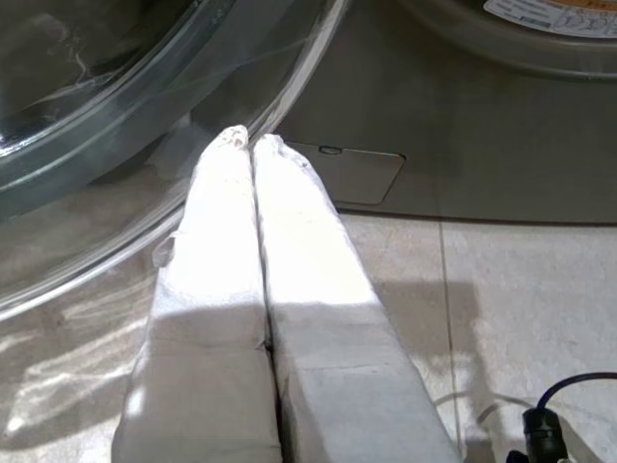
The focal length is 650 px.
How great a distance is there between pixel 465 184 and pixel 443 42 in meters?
0.24

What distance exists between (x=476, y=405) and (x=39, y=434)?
0.47 metres

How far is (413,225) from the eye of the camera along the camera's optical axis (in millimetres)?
845

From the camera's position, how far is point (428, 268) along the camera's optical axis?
0.82 meters

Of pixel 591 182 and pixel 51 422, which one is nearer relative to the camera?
pixel 51 422

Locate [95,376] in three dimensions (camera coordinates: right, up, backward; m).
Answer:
(-0.234, -0.160, -0.687)

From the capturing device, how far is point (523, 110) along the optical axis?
64.9 cm

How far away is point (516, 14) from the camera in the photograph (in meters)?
0.57

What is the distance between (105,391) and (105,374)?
0.02 meters

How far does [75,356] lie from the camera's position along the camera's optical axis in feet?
2.27

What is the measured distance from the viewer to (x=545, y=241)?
867mm

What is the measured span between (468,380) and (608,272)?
237 mm

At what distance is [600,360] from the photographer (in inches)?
31.63

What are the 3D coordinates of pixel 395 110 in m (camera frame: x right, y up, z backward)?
(0.080, 0.117, -0.642)

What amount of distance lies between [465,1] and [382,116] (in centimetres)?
13.4

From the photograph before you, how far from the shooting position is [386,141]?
0.69 meters

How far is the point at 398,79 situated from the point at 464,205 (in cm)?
25.3

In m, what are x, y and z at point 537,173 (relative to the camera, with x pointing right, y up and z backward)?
(0.242, 0.064, -0.752)

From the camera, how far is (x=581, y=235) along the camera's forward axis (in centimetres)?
87.9

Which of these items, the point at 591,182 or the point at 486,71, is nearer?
the point at 486,71
